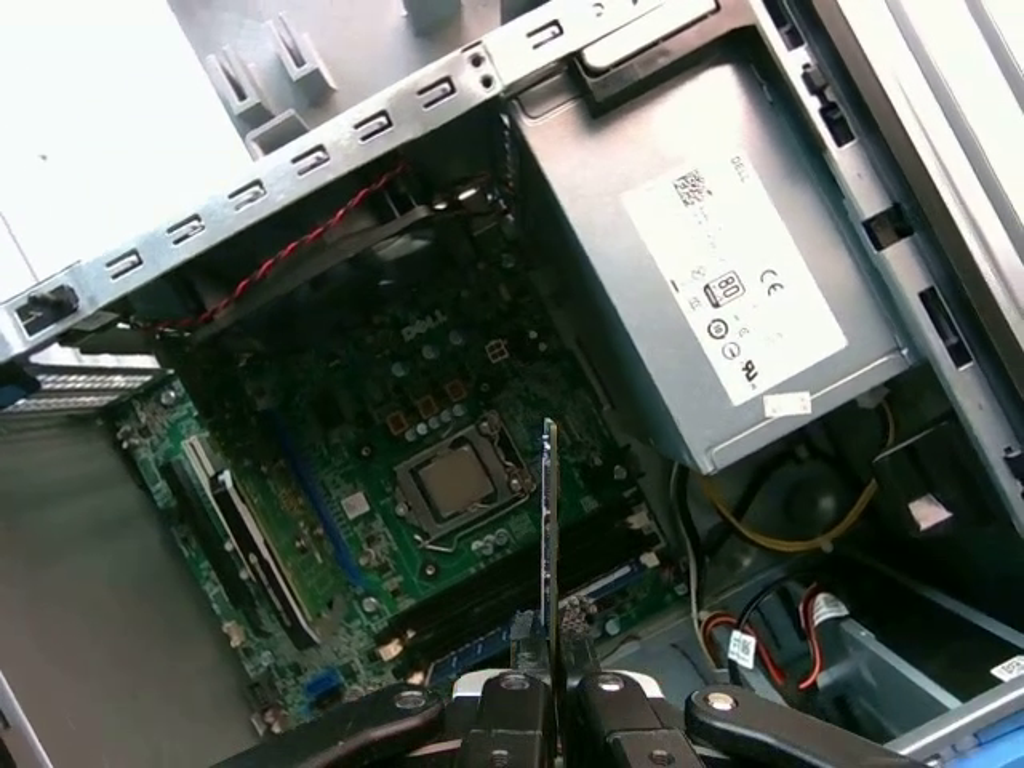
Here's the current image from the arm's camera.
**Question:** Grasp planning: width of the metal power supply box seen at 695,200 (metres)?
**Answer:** 0.083

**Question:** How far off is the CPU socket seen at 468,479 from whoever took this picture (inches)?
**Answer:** 13.6

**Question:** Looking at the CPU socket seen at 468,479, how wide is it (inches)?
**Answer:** 1.9

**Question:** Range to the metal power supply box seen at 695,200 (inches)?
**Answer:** 8.1

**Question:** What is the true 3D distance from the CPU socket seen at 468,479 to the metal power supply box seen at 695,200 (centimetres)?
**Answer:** 19.6

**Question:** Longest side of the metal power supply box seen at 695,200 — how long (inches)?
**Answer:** 4.7

